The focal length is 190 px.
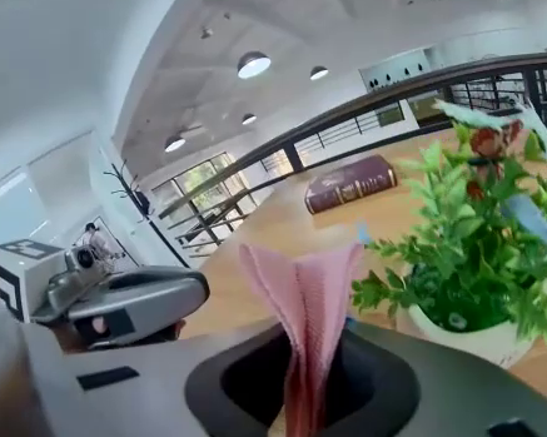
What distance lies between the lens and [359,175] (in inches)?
16.16

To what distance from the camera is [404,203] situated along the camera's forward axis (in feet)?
0.994

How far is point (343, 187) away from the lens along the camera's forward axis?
41.1 cm

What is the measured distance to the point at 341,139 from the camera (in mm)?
5352

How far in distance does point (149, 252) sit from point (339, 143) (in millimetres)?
5547

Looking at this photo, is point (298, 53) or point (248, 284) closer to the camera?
point (248, 284)

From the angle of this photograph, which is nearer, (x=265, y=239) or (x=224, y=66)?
(x=265, y=239)

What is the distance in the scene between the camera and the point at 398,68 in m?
4.169

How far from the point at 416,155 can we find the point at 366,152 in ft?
0.992

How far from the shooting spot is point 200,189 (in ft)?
5.416

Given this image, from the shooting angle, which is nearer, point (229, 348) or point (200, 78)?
point (229, 348)

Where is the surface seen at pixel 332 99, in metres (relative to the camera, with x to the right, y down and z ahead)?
(1.634, -3.587, 4.972)

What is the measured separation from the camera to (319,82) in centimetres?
474.7

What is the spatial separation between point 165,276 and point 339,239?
0.271m

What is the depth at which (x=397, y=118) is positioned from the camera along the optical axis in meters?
4.215

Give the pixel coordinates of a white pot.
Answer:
(481,336)

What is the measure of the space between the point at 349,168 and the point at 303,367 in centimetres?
49.9

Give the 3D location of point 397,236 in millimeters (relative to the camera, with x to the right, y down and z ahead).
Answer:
(188, 27, 250)
